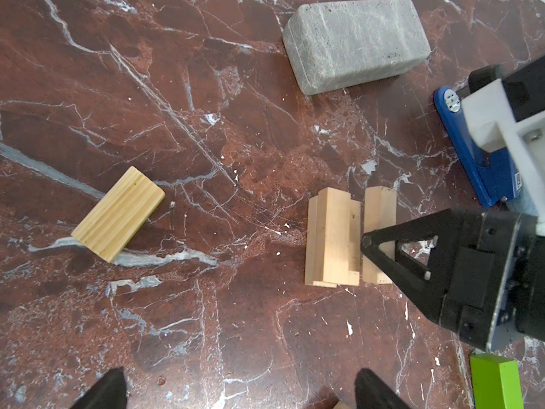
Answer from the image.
the pale wood block located at (109, 225) how wide
Give it in mm. No need to be exact.
31 mm
From the camera's point of view, which is nearer: the lime green block located at (492, 369) or the pale wood block located at (109, 225)?
the pale wood block
